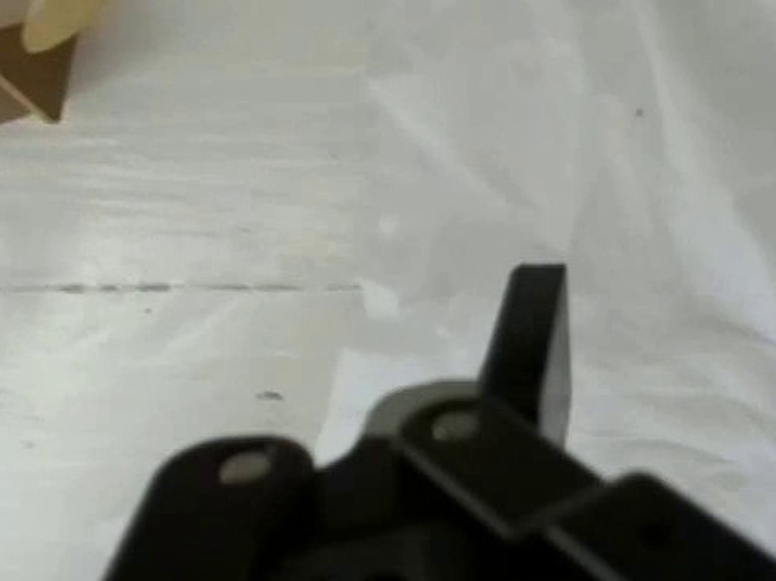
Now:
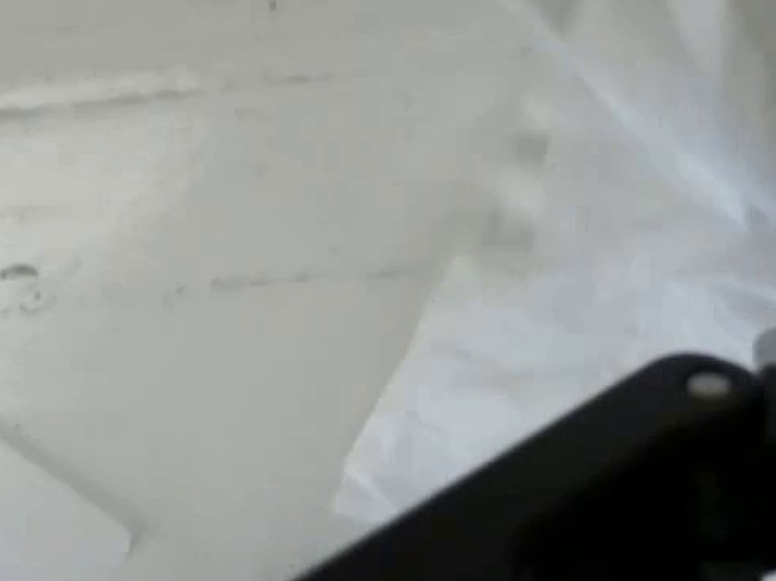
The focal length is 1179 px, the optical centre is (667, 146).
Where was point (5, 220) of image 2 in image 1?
[262, 356]
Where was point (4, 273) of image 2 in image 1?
[259, 396]
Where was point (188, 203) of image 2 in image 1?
[390, 361]
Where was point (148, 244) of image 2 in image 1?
[357, 386]
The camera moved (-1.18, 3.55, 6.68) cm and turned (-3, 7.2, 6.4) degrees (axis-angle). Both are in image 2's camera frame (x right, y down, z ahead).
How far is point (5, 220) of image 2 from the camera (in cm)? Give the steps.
In image 1: (262, 356)
Lens distortion: small
Without the rotation = (262, 356) rotated by (3, -7.2, -6.4) degrees = (117, 356)
Parallax in y = 356 − 220 = 136 px
Pixels from centre = 356 − 146 = 210 px
Depth = (focal length × move down − pixels from centre × move ahead) ÷ parallax = (1179 × 3.55 − 210 × 6.68) ÷ 136 = (4185.45 − 1402.8) ÷ 136 = 2782.65 ÷ 136 = 20.5 cm
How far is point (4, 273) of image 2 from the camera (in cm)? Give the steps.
In image 1: (259, 396)
Lens distortion: small
Without the rotation = (259, 396) rotated by (3, -7.2, -6.4) degrees = (120, 397)
Parallax in y = 397 − 273 = 124 px
Pixels from centre = 397 − 146 = 251 px
Depth = (focal length × move down − pixels from centre × move ahead) ÷ parallax = (1179 × 3.55 − 251 × 6.68) ÷ 124 = (4185.45 − 1676.68) ÷ 124 = 2508.77 ÷ 124 = 20.2 cm
